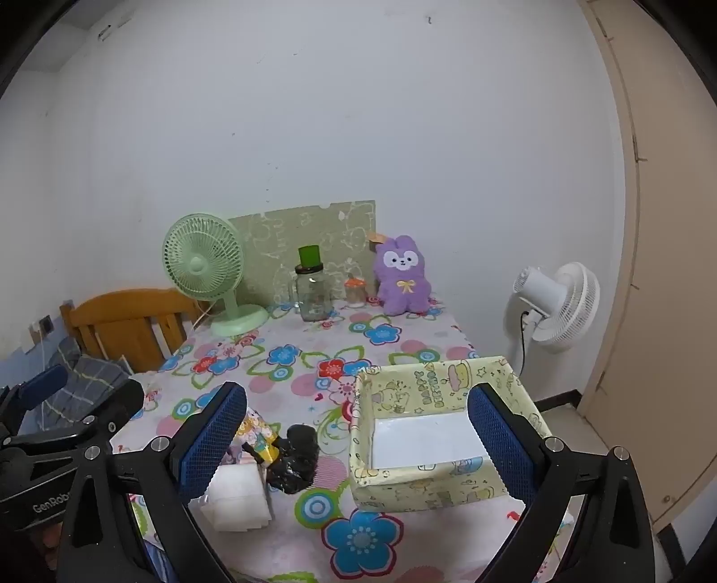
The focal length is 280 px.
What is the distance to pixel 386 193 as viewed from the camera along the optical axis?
0.725 metres

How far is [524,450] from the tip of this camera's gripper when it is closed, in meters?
0.083

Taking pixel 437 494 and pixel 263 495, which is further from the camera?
pixel 263 495

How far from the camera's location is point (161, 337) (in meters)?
0.867

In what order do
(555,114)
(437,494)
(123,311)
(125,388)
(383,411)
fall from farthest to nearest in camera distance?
1. (123,311)
2. (555,114)
3. (383,411)
4. (437,494)
5. (125,388)

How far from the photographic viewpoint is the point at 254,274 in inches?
31.81

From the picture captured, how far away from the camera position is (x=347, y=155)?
679 mm

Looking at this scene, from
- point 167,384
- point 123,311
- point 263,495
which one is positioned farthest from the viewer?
point 123,311

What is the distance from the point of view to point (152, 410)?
15.83 inches

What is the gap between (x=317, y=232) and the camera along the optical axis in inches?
30.20

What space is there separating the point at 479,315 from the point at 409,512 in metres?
0.760

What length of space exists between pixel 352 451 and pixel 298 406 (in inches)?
8.58

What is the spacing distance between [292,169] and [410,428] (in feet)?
2.283

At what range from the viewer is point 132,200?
0.671 metres

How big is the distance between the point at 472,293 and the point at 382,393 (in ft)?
2.052

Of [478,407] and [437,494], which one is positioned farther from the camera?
[437,494]

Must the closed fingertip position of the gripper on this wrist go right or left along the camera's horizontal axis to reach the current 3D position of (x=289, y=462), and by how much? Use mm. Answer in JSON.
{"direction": "left", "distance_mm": 82}

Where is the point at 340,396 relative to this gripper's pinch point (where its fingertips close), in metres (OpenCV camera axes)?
(-0.027, 0.111, 0.312)

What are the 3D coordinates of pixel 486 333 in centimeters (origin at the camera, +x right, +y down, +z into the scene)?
(46.5, 9.2, 90.5)

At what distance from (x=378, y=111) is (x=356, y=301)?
0.550 meters

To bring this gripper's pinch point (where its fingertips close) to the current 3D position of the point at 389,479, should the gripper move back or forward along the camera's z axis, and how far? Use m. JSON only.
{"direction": "forward", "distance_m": 0.069}

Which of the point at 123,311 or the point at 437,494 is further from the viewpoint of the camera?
the point at 123,311

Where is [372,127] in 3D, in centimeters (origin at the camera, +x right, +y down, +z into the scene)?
(4.4, -49.9, 64.6)

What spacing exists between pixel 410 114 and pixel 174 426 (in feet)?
3.028

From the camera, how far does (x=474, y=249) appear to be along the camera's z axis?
2.592 ft

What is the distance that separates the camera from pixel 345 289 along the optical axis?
2.483ft

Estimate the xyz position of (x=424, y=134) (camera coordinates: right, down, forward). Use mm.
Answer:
(192, -490, 654)
